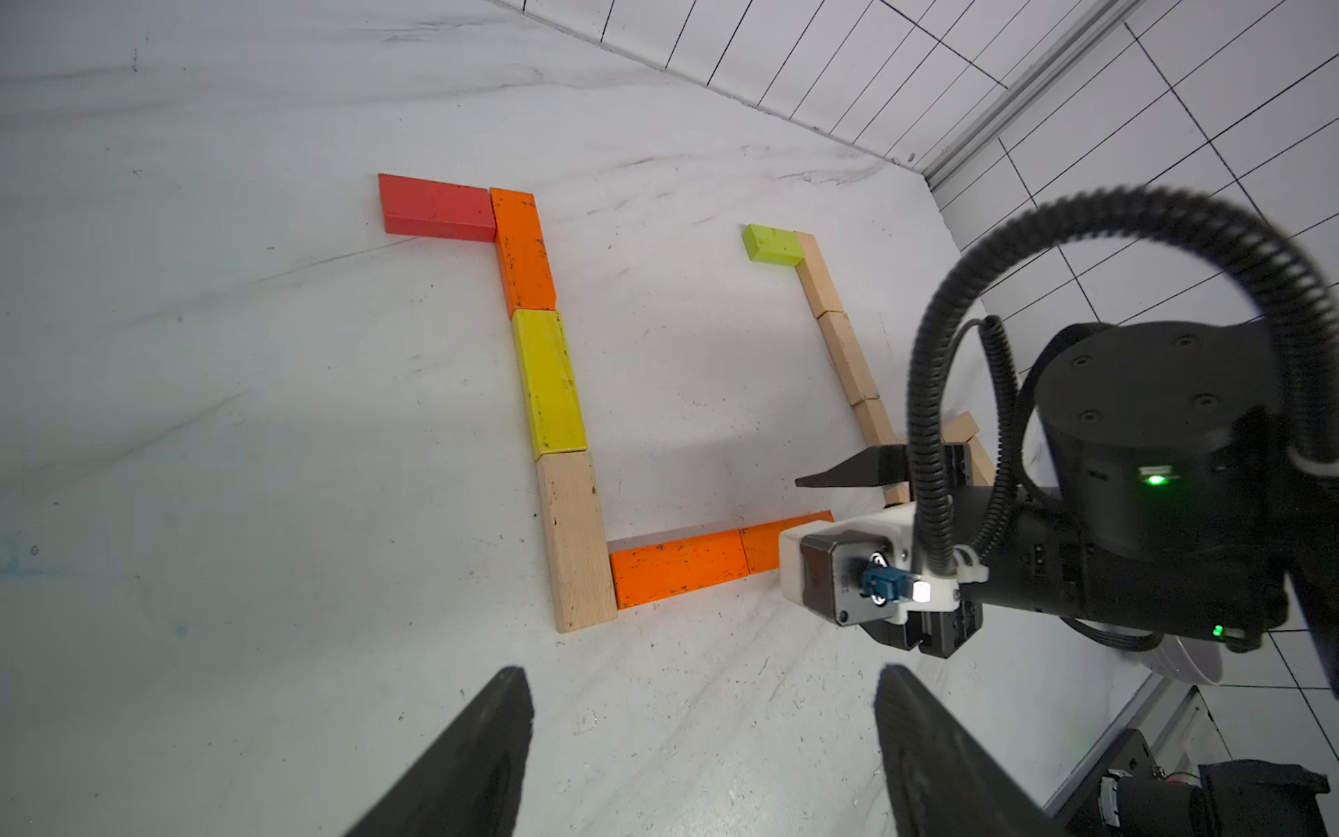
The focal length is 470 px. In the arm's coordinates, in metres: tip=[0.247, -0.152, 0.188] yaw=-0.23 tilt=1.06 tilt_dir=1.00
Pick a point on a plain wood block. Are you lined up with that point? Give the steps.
Plain wood block: pixel (569, 498)
Where the gripper would land if it went straight down: (507, 691)
Gap right in the picture ≈ 0.013 m
Gap up in the picture ≈ 0.087 m
Picture right, in the arm's axes = (cos(yaw), sin(yaw)) = (cos(-0.23), sin(-0.23)) = (0.974, -0.228)
Picture up, in the arm's axes = (-sin(yaw), cos(yaw)) = (0.228, 0.974)
Move = gap right × picture right + gap up × picture up = 0.013 × (0.974, -0.228) + 0.087 × (0.228, 0.974) = (0.032, 0.082) m
New position = tip + move = (0.247, -0.152) + (0.032, 0.082) = (0.279, -0.070) m
Length of the move = √(0.032² + 0.082²) = 0.088 m
Lined up (within 0.02 m)? 0.088 ≥ 0.02, so no
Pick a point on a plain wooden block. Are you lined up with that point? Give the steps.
Plain wooden block: pixel (816, 280)
Where the gripper would land if it went straight down: (507, 691)
Gap right in the picture ≈ 0.229 m
Gap up in the picture ≈ 0.335 m
Picture right, in the arm's axes = (cos(yaw), sin(yaw)) = (cos(-0.23), sin(-0.23)) = (0.974, -0.228)
Picture up, in the arm's axes = (-sin(yaw), cos(yaw)) = (0.228, 0.974)
Move = gap right × picture right + gap up × picture up = 0.229 × (0.974, -0.228) + 0.335 × (0.228, 0.974) = (0.299, 0.274) m
New position = tip + move = (0.247, -0.152) + (0.299, 0.274) = (0.546, 0.122) m
Length of the move = √(0.299² + 0.274²) = 0.406 m
Lined up (within 0.02 m)? 0.406 ≥ 0.02, so no
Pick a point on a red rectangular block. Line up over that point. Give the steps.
Red rectangular block: pixel (443, 210)
Where the gripper would land if it went straight down: (507, 691)
Gap right in the picture ≈ -0.085 m
Gap up in the picture ≈ 0.238 m
Picture right, in the arm's axes = (cos(yaw), sin(yaw)) = (cos(-0.23), sin(-0.23)) = (0.974, -0.228)
Picture up, in the arm's axes = (-sin(yaw), cos(yaw)) = (0.228, 0.974)
Move = gap right × picture right + gap up × picture up = -0.085 × (0.974, -0.228) + 0.238 × (0.228, 0.974) = (-0.029, 0.251) m
New position = tip + move = (0.247, -0.152) + (-0.029, 0.251) = (0.218, 0.099) m
Length of the move = √((-0.029)² + 0.251²) = 0.253 m
Lined up before the move (within 0.02 m)? 0.253 ≥ 0.02, so no
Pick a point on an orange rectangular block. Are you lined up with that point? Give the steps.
Orange rectangular block: pixel (523, 257)
Where the gripper would land if it went straight down: (507, 691)
Gap right in the picture ≈ -0.037 m (measured in the arm's xy plane; from this camera angle, the point appears right of the landing spot)
Gap up in the picture ≈ 0.228 m
Picture right, in the arm's axes = (cos(yaw), sin(yaw)) = (cos(-0.23), sin(-0.23)) = (0.974, -0.228)
Picture up, in the arm's axes = (-sin(yaw), cos(yaw)) = (0.228, 0.974)
Move = gap right × picture right + gap up × picture up = -0.037 × (0.974, -0.228) + 0.228 × (0.228, 0.974) = (0.016, 0.231) m
New position = tip + move = (0.247, -0.152) + (0.016, 0.231) = (0.263, 0.079) m
Length of the move = √(0.016² + 0.231²) = 0.232 m
Lined up (within 0.02 m)? 0.232 ≥ 0.02, so no
